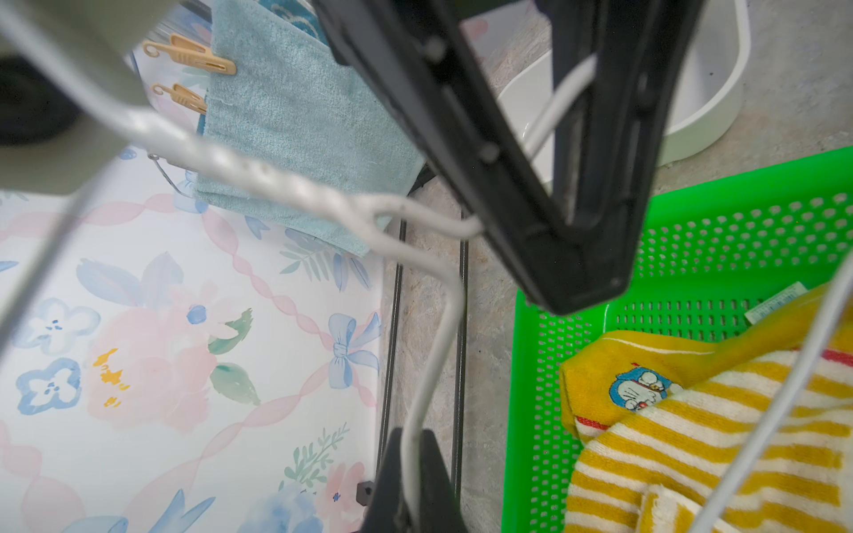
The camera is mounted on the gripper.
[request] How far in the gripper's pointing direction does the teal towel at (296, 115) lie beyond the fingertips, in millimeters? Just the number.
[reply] 372
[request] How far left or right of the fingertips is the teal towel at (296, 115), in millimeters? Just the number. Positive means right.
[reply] -162
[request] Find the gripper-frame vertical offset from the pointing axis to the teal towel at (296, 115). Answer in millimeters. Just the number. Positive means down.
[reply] -82
